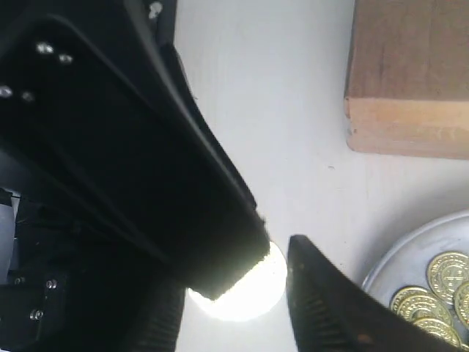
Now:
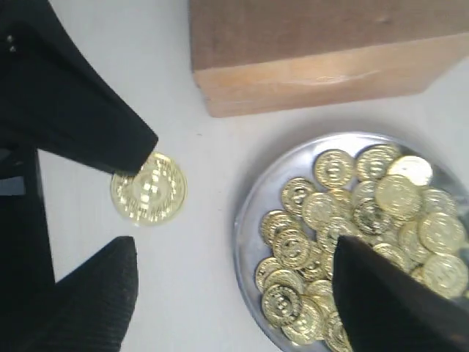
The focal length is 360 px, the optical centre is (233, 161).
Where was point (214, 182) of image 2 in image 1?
[339, 230]
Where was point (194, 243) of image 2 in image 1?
hidden
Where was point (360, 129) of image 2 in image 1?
out of view
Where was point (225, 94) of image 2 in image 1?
[379, 130]
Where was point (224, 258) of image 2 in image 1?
hidden
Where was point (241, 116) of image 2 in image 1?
[389, 155]
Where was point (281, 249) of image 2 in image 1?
hidden
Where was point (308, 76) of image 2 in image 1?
out of view
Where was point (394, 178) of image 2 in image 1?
out of view
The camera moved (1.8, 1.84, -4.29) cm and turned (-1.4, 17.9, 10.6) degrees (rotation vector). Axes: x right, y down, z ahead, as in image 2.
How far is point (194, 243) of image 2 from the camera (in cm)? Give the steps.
Same point in image 1: hidden, so can't triangulate
Estimated depth ≈ 33.2 cm
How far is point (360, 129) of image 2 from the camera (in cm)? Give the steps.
Same point in image 1: out of view, so can't triangulate
Estimated depth ≈ 33.0 cm
